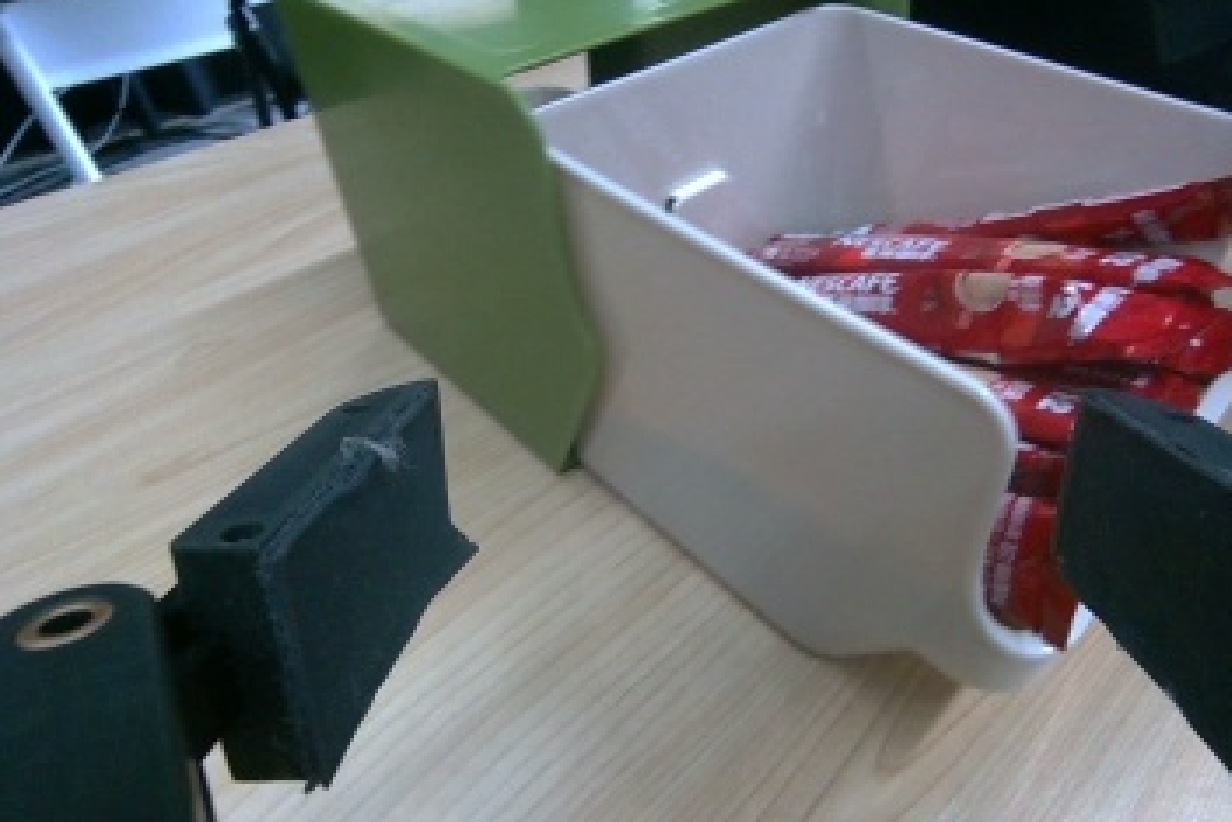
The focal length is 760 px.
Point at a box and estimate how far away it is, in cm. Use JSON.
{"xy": [789, 435], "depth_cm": 15.7}
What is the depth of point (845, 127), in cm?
25.6
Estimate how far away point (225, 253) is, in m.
0.354
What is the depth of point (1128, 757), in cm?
18.3
